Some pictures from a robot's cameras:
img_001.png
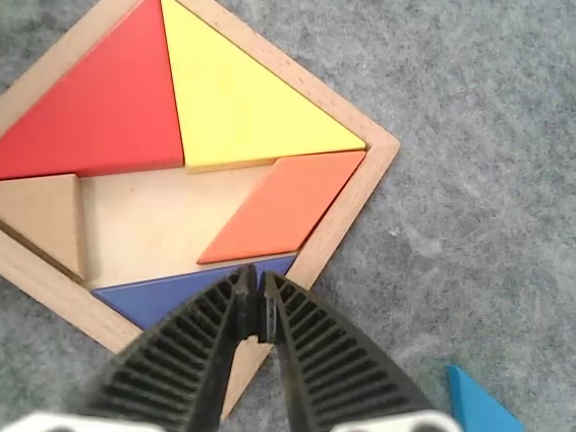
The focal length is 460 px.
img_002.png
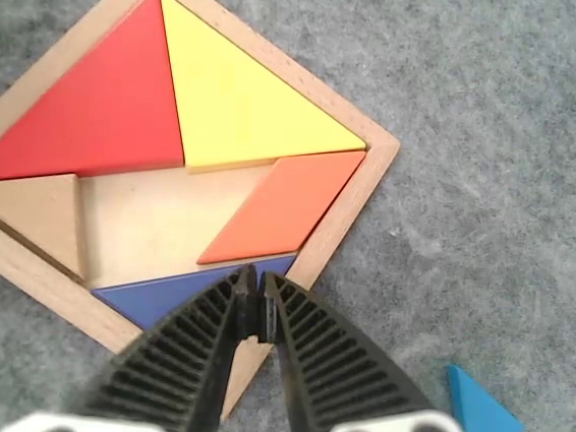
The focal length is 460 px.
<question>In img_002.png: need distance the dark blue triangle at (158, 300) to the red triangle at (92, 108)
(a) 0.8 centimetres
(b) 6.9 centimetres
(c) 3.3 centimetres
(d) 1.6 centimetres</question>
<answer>b</answer>
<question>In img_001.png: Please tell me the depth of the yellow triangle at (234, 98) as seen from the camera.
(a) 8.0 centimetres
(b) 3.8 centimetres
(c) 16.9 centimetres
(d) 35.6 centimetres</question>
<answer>c</answer>
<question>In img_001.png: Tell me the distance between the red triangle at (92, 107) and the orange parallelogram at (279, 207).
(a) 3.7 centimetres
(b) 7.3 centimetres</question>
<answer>b</answer>
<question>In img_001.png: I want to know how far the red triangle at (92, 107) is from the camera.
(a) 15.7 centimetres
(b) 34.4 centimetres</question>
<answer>a</answer>
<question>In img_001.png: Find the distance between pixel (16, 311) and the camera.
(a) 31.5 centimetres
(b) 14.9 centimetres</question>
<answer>b</answer>
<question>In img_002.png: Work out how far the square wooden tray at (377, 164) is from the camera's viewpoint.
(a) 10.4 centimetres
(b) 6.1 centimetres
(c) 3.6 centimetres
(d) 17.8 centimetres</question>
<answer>d</answer>
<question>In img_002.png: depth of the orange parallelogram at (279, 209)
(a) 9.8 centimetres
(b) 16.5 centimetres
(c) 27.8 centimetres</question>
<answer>b</answer>
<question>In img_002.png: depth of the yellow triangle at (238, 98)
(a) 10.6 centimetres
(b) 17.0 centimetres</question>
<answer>b</answer>
